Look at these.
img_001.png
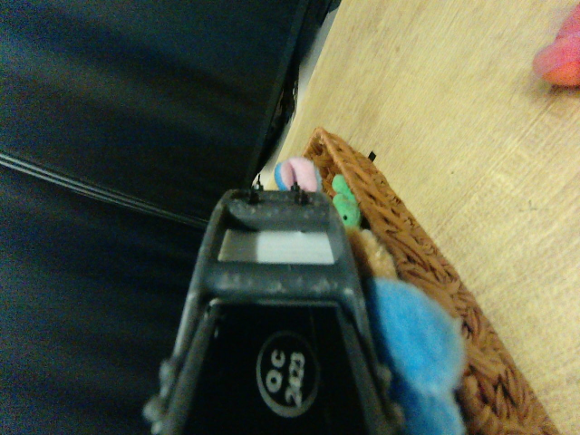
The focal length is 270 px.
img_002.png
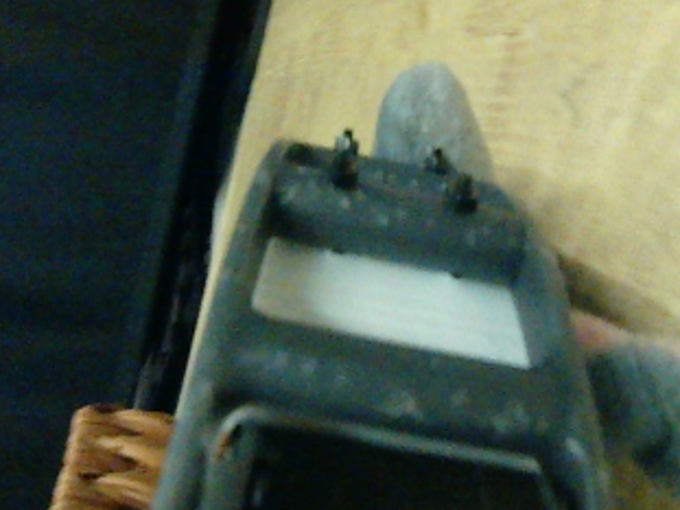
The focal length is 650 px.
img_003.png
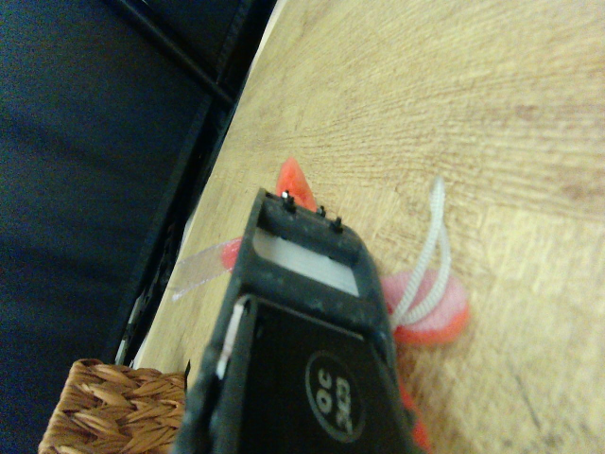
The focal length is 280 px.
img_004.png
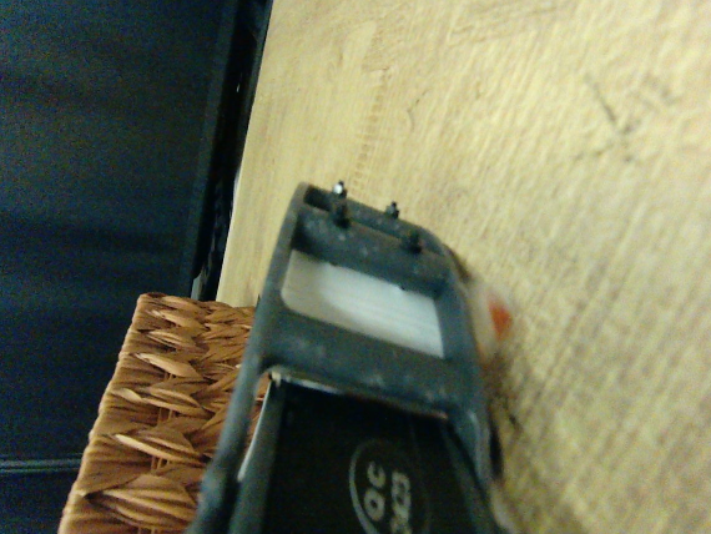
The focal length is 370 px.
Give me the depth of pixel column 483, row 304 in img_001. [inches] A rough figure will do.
around 6 inches
